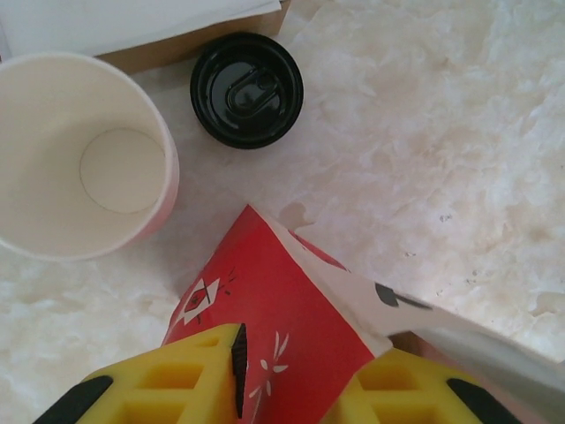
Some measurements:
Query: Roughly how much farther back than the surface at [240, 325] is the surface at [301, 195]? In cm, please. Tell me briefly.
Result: About 23.7 centimetres.
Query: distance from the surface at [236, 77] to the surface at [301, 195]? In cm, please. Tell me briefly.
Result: Close to 11.8 centimetres.
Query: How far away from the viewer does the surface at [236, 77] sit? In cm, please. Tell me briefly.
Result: Depth: 29.1 centimetres.
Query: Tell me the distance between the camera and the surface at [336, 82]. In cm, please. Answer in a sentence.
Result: Its depth is about 32.4 centimetres.
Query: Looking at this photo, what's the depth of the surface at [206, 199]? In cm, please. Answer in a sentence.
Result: The camera is 31.0 centimetres from the surface at [206, 199].
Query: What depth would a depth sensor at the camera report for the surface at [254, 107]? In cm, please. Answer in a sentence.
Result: It's 29.5 centimetres away.
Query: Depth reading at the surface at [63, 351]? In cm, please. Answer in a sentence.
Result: The depth is 29.8 centimetres.
